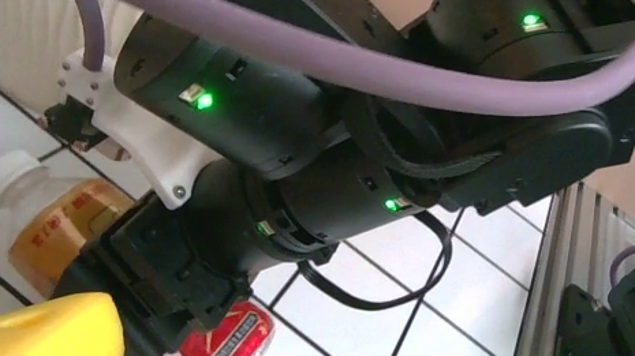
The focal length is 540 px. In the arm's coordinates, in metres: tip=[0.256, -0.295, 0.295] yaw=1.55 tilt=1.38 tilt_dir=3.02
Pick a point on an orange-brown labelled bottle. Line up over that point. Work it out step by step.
Orange-brown labelled bottle: at (56, 212)
Spot straight below the gripper: below the image
Error right in the image ≈ -0.094 m
Error up in the image ≈ 0.142 m
Image right, in the arm's axes = (cos(yaw), sin(yaw)) = (cos(1.55), sin(1.55)) = (0.021, 1.000)
Image up, in the arm's axes = (-sin(yaw), cos(yaw)) = (-1.000, 0.021)
Move = error right * image right + error up * image up = -0.094 * (0.021, 1.000) + 0.142 * (-1.000, 0.021) = (-0.144, -0.091) m
Target = tip + move = (0.256, -0.295) + (-0.144, -0.091) = (0.112, -0.386) m
Length of the move = sqrt((-0.144)^2 + (-0.091)^2) = 0.170 m
Lined up already (within 0.02 m)? 0.170 >= 0.02, so no
